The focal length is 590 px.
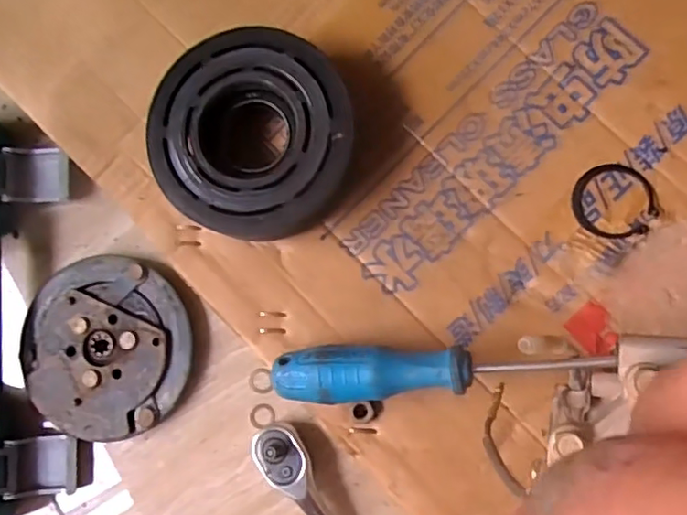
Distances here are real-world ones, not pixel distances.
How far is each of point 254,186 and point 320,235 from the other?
0.048 m

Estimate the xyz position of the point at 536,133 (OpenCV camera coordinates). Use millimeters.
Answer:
(99, -64, 305)

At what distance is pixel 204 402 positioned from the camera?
326 millimetres

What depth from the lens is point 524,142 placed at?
30.6 cm

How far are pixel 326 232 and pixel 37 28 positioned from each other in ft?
0.660

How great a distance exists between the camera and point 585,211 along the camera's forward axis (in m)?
0.300

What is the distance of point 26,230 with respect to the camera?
1.147ft

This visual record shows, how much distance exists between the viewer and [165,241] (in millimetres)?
324

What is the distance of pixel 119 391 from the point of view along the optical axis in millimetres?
322

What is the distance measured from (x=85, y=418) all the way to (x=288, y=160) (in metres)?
0.181

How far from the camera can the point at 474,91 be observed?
311 mm

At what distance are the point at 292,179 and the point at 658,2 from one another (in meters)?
0.205

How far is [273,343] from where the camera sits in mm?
312

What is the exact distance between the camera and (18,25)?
33.5 centimetres

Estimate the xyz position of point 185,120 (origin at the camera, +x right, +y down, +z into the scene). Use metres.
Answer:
(-0.078, -0.068, 0.293)

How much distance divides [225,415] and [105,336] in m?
0.079

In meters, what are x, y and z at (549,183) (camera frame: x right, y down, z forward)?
(0.105, -0.038, 0.303)

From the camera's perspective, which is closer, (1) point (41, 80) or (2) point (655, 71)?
(2) point (655, 71)

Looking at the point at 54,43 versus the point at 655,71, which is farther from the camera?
the point at 54,43

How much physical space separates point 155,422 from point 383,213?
0.168m
